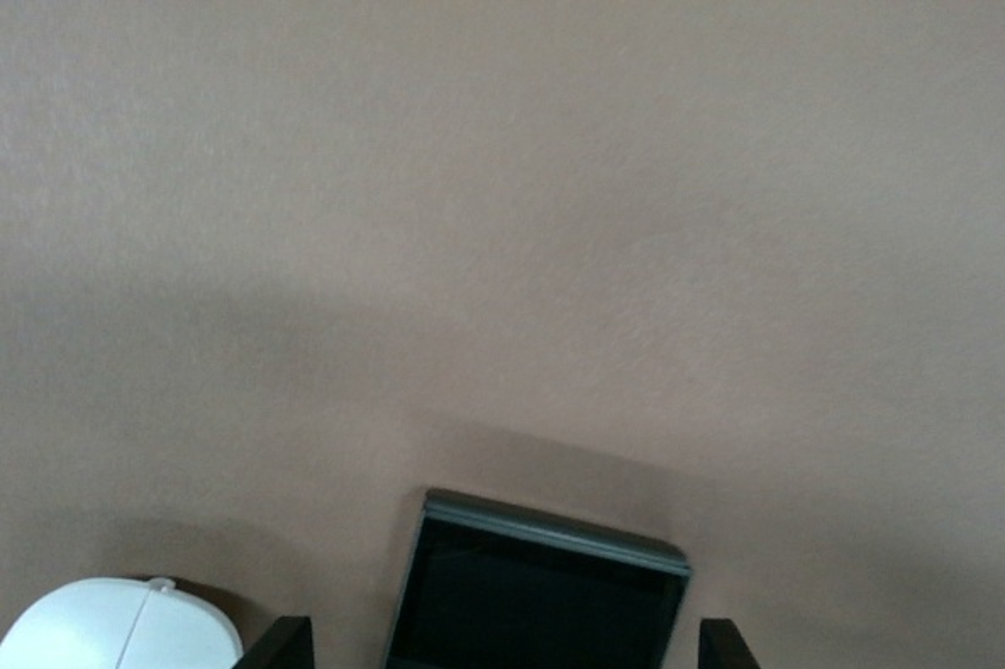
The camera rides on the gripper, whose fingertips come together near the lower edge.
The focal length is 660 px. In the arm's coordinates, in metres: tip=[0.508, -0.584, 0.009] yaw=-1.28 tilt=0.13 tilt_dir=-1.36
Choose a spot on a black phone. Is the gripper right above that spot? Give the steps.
Black phone: pixel (526, 668)
Going straight down, the gripper lands at: (506, 660)
Gap right in the picture ≈ 0.005 m
Gap up in the picture ≈ -0.003 m
Picture right, in the arm's axes = (cos(yaw), sin(yaw)) = (cos(-1.28), sin(-1.28)) = (0.287, -0.958)
Picture up, in the arm's axes = (-sin(yaw), cos(yaw)) = (0.958, 0.287)
Move = gap right × picture right + gap up × picture up = 0.005 × (0.287, -0.958) + (-0.003) × (0.958, 0.287) = (-0.001, -0.006) m
Goal = tip + move = (0.508, -0.584) + (-0.001, -0.006) = (0.507, -0.590) m
Length of the move = √((-0.001)² + (-0.006)²) = 0.006 m
Lined up (within 0.02 m)? 0.006 < 0.02, so yes
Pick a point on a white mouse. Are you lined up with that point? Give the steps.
White mouse: pixel (105, 664)
Going straight down, the gripper lands at: (506, 660)
Gap right in the picture ≈ -0.091 m
Gap up in the picture ≈ 0.009 m
Picture right, in the arm's axes = (cos(yaw), sin(yaw)) = (cos(-1.28), sin(-1.28)) = (0.287, -0.958)
Picture up, in the arm's axes = (-sin(yaw), cos(yaw)) = (0.958, 0.287)
Move = gap right × picture right + gap up × picture up = -0.091 × (0.287, -0.958) + 0.009 × (0.958, 0.287) = (-0.017, 0.090) m
Goal = tip + move = (0.508, -0.584) + (-0.017, 0.090) = (0.491, -0.494) m
Length of the move = √((-0.017)² + 0.090²) = 0.092 m
Lined up (within 0.02 m)? 0.092 ≥ 0.02, so no
